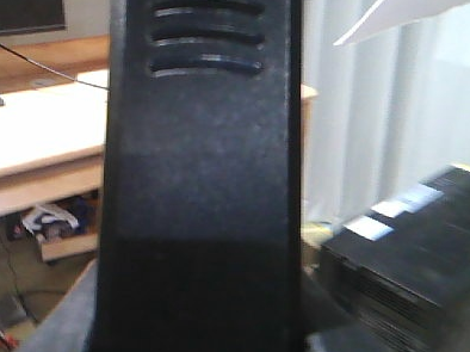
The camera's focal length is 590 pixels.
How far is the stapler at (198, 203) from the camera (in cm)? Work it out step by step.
Real size ≈ 3.3 cm
Edge pixels: (103, 202), (300, 205)
Apparent size = √((300 - 103)² + (205 - 202)²) = 197 px
Depth = focal length · real size / apparent size = 590 · 3.3 / 197 = 9.9 cm
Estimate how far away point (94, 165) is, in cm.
117.9
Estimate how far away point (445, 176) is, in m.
1.29
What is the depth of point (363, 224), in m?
1.13
